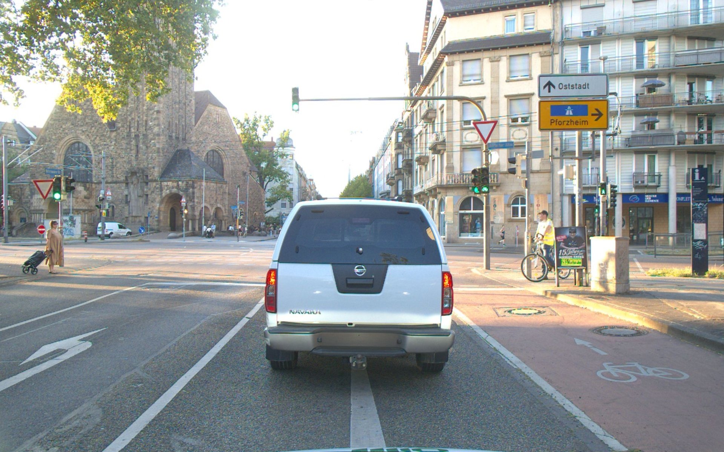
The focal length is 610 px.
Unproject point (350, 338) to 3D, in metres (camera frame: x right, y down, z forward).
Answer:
(-0.16, 0.99, 5.45)

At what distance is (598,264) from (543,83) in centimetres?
393

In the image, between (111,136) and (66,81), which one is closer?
(66,81)

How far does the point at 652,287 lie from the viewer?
12.3 metres

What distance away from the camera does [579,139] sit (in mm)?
47768

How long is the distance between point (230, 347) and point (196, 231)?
6944cm

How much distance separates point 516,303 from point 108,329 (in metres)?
7.12

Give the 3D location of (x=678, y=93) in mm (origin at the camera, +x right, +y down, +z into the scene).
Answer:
(23535, -9325, 46134)

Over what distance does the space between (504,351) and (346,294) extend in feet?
9.52

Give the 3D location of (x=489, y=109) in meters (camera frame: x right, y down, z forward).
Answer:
(10.03, -8.86, 50.28)

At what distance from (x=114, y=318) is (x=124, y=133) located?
245 ft

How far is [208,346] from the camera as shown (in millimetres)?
7549

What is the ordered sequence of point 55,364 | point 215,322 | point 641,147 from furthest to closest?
point 641,147 → point 215,322 → point 55,364

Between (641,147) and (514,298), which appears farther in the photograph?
(641,147)

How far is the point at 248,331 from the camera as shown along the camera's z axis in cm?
857

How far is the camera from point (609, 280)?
11743mm

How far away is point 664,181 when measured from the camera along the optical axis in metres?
46.1

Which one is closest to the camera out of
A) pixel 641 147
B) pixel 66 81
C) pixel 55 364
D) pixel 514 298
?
pixel 55 364

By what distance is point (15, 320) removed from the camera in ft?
32.9

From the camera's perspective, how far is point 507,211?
49.6m

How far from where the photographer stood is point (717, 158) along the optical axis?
4676 centimetres

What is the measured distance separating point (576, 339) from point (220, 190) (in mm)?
74421

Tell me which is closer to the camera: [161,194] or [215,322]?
[215,322]
